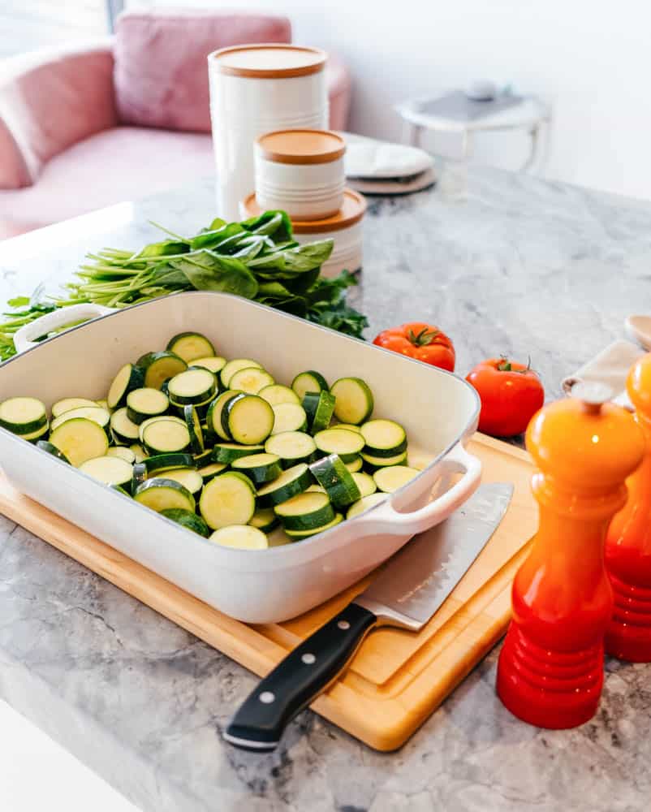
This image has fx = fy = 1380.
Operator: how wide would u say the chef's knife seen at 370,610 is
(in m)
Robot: About 0.044 m.
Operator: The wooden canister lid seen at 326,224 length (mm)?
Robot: About 122 mm.
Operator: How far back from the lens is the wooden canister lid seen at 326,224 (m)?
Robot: About 1.419 m.
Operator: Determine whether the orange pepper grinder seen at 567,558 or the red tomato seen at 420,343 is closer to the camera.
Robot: The orange pepper grinder.
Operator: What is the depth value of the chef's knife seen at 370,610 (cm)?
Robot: About 97.5 cm.
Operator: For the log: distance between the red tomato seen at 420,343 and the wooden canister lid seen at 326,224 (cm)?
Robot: About 22.5 cm.
